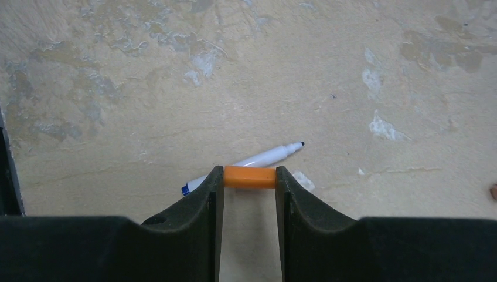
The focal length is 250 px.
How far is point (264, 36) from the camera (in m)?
0.19
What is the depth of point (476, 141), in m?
0.17
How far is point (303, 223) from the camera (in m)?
0.07
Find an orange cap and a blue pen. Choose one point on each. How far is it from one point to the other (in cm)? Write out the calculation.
Orange cap: at (249, 177), depth ≈ 14.8 cm
Blue pen: at (266, 157), depth ≈ 16.8 cm
Offset across the image ≈ 1.5 cm
Depth offset = 16.8 - 14.8 = 2.0 cm
Total distance = √(offset across the image² + depth offset²) = √(1.5² + 2.0²) = 2.5 cm
